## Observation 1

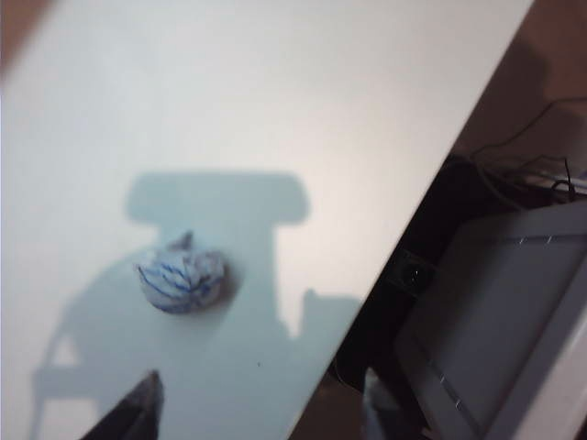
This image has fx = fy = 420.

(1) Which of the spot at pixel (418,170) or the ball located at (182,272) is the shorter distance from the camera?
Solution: ball located at (182,272)
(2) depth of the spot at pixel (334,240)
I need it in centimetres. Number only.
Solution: 21.4
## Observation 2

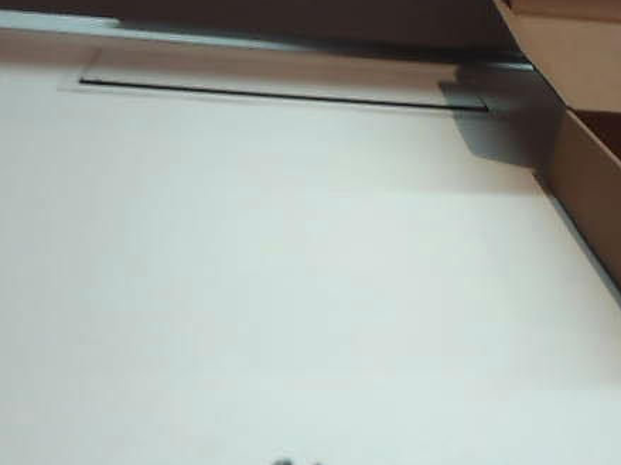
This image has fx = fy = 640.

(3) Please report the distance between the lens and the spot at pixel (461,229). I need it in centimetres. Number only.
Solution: 42.2
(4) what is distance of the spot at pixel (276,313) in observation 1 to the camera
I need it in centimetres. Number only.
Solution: 21.4
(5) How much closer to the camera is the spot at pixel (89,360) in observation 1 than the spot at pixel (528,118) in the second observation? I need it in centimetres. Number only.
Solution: 38.5
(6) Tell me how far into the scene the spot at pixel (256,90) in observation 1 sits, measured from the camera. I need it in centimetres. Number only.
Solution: 21.6
